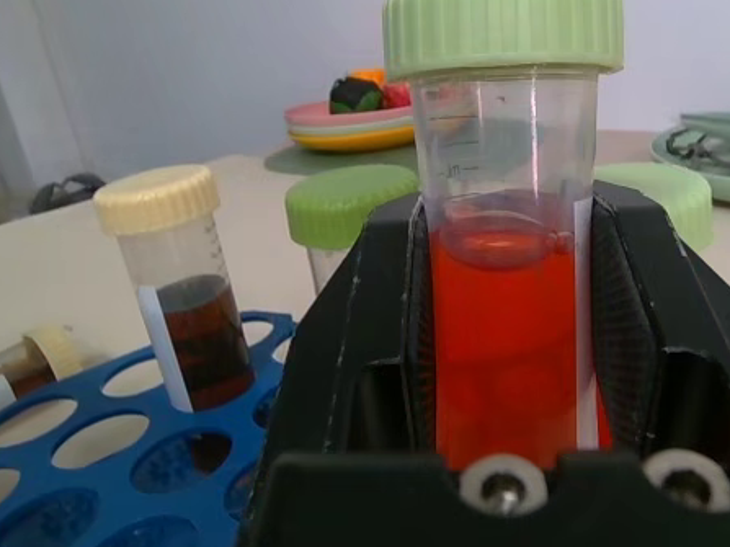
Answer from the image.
**Tell me the distance from the viewpoint to the cream cap at column 160, row 198.**
About 20.0 cm

**Tell me the distance from the viewpoint to the blue rack.**
About 16.5 cm

**For a two-finger grasp, how wide is the cream cap at column 160, row 198?**
About 3.5 cm

